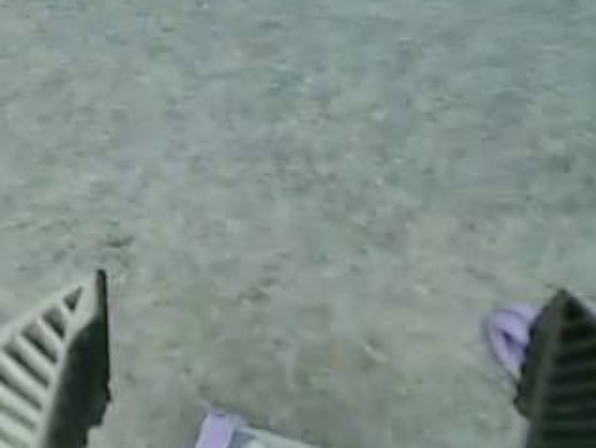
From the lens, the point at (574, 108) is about 17.1 inches away.
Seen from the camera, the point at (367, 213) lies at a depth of 15.0 inches.
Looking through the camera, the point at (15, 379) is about 4.0 inches away.
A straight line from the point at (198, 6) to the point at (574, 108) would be 8.0 inches long.
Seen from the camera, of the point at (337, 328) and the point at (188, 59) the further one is the point at (188, 59).
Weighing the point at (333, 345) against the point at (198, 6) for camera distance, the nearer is the point at (333, 345).
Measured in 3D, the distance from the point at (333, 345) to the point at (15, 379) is 9.5 inches.
